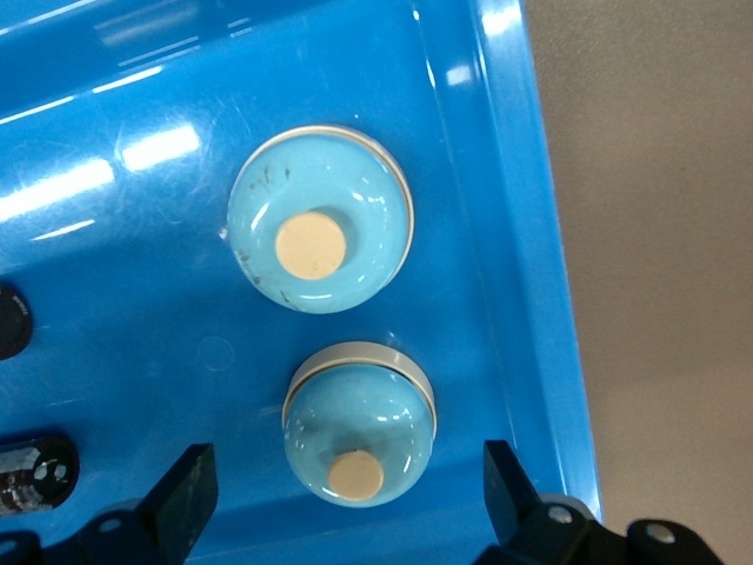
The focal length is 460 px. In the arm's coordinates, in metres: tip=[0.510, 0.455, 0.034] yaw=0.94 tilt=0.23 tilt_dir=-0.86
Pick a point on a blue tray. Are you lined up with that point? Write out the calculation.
Blue tray: at (137, 102)
Going straight down, the gripper lands at: (349, 450)
Gap right in the image ≈ -0.074 m
Gap up in the image ≈ 0.119 m
Image right, in the arm's axes = (cos(yaw), sin(yaw)) = (cos(0.94), sin(0.94)) = (0.590, 0.808)
Image up, in the arm's axes = (-sin(yaw), cos(yaw)) = (-0.808, 0.590)
Move = gap right · image right + gap up · image up = -0.074 · (0.590, 0.808) + 0.119 · (-0.808, 0.590) = (-0.140, 0.010) m
New position = tip + move = (0.510, 0.455) + (-0.140, 0.010) = (0.370, 0.465) m
Length of the move = √((-0.140)² + 0.010²) = 0.140 m
Lined up (within 0.02 m)? 0.140 ≥ 0.02, so no
